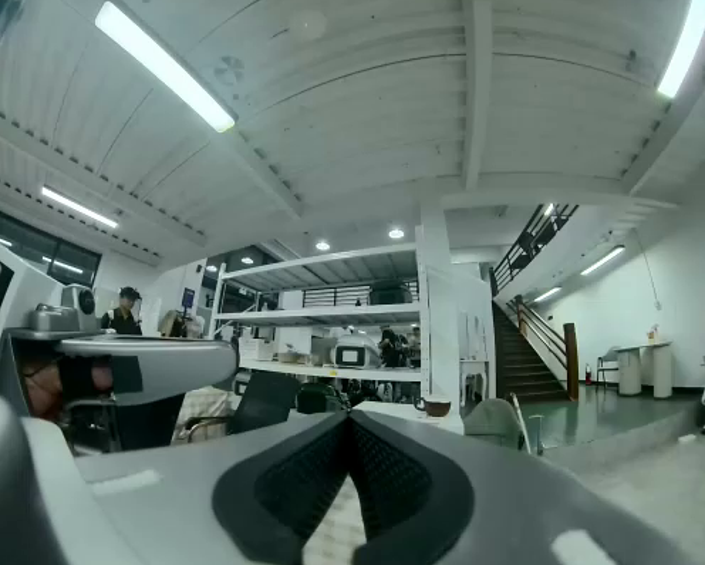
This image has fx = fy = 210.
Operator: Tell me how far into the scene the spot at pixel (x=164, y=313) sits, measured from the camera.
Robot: It's roughly 375.8 cm from the lens.
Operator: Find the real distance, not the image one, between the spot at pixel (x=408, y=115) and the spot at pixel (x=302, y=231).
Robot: I get 179.4 cm.
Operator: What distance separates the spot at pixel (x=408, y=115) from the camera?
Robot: Estimated at 149.2 cm.
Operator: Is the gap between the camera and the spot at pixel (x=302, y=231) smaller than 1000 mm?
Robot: no
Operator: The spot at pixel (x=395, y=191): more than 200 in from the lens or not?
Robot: no
